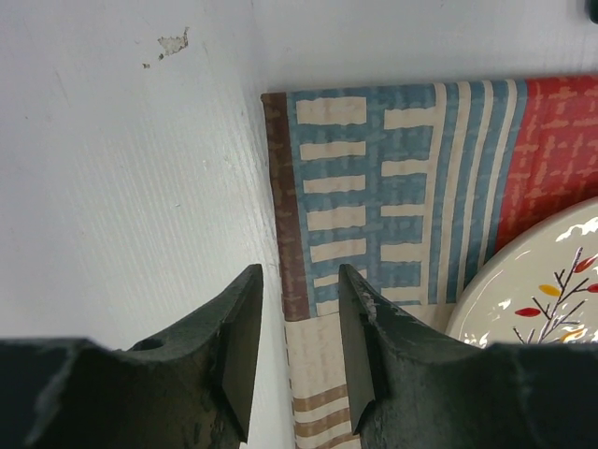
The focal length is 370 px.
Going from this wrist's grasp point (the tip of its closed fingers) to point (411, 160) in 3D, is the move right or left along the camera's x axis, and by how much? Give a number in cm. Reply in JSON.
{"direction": "right", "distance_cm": 5.5}

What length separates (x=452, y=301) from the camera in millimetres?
218

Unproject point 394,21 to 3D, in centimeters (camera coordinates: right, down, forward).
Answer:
(4.0, -9.0, 16.1)

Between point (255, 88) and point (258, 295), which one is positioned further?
point (255, 88)

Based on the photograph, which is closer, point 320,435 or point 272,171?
point 272,171

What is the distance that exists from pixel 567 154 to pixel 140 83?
0.211m

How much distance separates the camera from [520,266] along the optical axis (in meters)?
0.196

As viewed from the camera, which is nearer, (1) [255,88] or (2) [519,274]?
(1) [255,88]

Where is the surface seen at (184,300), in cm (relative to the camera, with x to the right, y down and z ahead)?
(-7.4, 4.7, 22.3)

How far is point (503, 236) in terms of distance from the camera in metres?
0.198

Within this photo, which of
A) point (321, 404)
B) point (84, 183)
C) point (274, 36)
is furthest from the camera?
point (321, 404)

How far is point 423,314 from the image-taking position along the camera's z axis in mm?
222

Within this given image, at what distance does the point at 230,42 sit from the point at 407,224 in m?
0.126

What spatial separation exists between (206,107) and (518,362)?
175 mm

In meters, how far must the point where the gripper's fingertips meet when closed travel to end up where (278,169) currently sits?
0.056

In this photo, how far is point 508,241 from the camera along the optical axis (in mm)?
200

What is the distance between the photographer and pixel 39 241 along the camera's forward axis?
0.689 feet

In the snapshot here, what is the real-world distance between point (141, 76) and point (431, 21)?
13.6cm

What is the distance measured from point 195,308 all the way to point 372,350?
17.3 cm

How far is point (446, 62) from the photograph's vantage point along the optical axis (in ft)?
0.548

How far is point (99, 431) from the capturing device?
3.6 centimetres

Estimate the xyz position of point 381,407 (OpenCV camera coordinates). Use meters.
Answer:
(0.014, 0.034, 0.066)

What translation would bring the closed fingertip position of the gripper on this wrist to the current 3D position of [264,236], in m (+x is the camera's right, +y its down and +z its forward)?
(-0.020, -0.012, 0.055)

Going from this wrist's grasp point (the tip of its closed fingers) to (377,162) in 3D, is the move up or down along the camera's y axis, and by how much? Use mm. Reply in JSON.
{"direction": "up", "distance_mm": 50}

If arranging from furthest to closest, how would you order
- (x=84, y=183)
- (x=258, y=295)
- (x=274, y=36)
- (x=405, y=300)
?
1. (x=405, y=300)
2. (x=84, y=183)
3. (x=274, y=36)
4. (x=258, y=295)

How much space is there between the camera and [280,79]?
0.564 feet

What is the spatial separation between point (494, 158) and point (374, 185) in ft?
0.198
